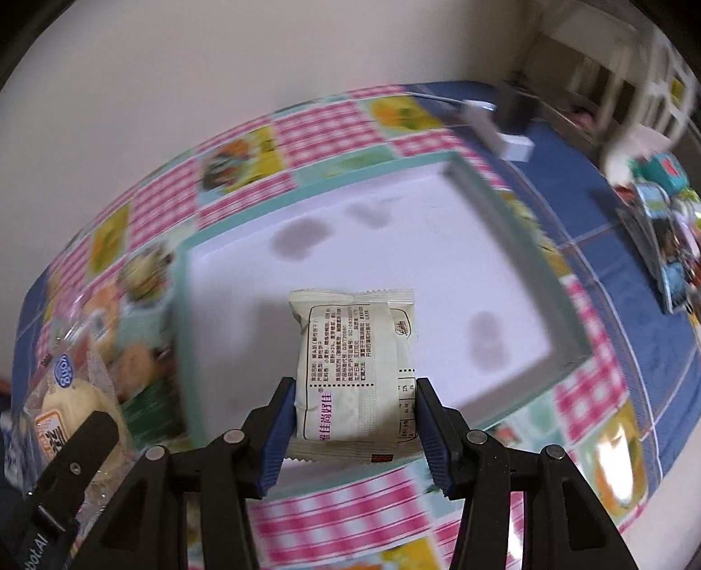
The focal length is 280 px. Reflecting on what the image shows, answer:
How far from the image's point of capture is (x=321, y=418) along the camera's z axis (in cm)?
9.9

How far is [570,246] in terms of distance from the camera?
217mm

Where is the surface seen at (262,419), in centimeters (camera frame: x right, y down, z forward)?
(-3.0, 4.5, 8.2)

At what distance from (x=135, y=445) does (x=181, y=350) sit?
10.0 cm

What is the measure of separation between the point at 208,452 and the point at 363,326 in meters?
0.08

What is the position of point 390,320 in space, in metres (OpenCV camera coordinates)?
(0.018, 0.015, 0.120)

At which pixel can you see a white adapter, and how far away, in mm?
(510,142), 259 mm

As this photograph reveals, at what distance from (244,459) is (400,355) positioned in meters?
0.07

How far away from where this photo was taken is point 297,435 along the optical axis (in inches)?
3.81

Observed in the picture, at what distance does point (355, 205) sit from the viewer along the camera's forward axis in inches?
10.15

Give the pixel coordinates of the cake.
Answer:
(76, 399)

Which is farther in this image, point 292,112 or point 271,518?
point 292,112

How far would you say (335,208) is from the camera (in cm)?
25.9

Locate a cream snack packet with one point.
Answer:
(354, 354)

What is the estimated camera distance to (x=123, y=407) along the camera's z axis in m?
0.17

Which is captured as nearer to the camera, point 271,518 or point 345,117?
point 271,518

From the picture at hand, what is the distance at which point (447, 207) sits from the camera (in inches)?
9.72

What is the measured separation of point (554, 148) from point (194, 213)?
50.3 cm

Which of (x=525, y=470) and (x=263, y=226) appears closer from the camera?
(x=525, y=470)

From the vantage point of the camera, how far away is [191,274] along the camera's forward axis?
23.5 cm
